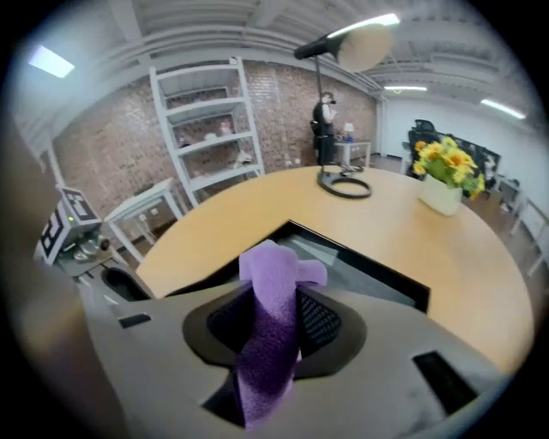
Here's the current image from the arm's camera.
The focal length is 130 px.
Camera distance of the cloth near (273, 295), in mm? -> ~85mm
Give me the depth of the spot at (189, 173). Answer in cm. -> ~172.8cm
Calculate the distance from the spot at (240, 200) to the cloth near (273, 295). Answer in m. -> ~0.348m
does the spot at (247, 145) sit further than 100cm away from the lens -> Yes
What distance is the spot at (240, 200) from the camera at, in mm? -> ~398mm
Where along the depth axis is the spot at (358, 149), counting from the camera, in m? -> ~3.312m
